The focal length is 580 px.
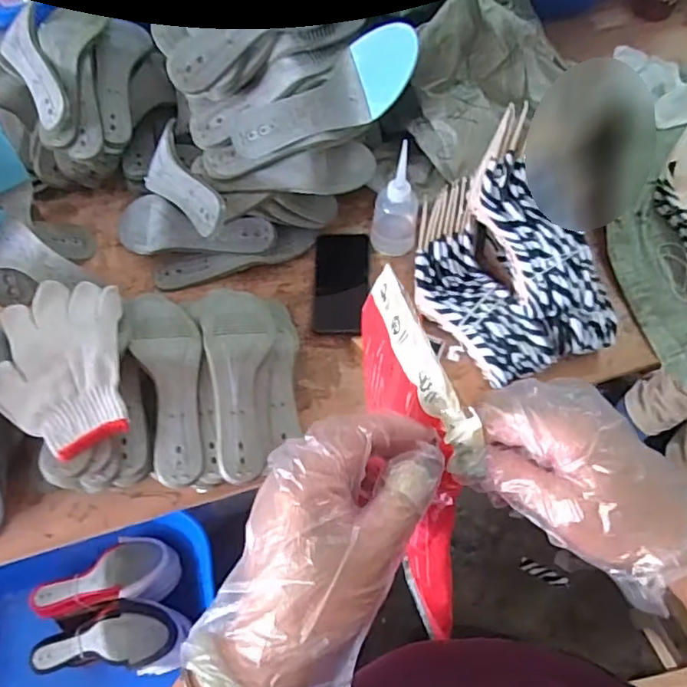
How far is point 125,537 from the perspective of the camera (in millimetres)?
1214

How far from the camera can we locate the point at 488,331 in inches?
28.30

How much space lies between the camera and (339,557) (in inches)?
10.29

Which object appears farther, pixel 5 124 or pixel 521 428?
pixel 5 124

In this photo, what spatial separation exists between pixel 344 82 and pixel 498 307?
1.099 ft

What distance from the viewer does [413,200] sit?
78.2 cm

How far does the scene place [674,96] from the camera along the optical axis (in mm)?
929

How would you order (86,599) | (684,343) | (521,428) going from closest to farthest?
(521,428) → (684,343) → (86,599)

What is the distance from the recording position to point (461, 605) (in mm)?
1287

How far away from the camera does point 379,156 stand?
2.750 ft

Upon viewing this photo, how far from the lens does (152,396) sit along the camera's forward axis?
67.5cm

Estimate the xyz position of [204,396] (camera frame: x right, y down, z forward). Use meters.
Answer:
(-0.163, 0.061, 0.674)

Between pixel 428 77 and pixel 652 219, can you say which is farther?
pixel 652 219

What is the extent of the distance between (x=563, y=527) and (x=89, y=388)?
0.506m

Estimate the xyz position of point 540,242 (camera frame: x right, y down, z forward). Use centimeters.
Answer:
(23.6, -12.0, 68.8)

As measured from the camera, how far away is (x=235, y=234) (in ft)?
2.593

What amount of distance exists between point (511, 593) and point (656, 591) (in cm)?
112.0

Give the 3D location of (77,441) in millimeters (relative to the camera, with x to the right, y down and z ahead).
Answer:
(-278, 102, 601)

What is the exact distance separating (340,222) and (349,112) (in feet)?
0.580

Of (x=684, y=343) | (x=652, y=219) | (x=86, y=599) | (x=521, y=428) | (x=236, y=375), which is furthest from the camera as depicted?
(x=86, y=599)

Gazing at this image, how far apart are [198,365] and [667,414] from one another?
0.938 meters

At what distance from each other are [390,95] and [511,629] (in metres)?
1.131
